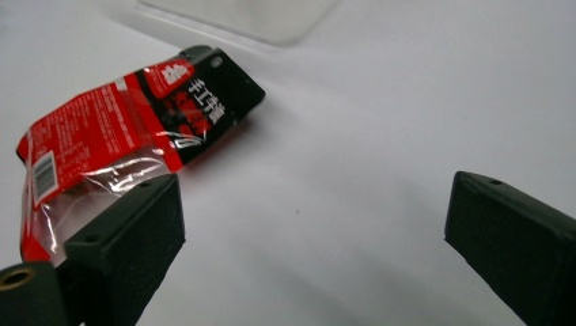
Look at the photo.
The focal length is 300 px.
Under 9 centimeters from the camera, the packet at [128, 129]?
No.
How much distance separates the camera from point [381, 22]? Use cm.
21.7 centimeters.
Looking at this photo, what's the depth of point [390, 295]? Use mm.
121 millimeters.
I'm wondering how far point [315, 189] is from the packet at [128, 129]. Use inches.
4.5 inches.
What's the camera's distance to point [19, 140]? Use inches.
8.1 inches.
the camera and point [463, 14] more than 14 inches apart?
No.
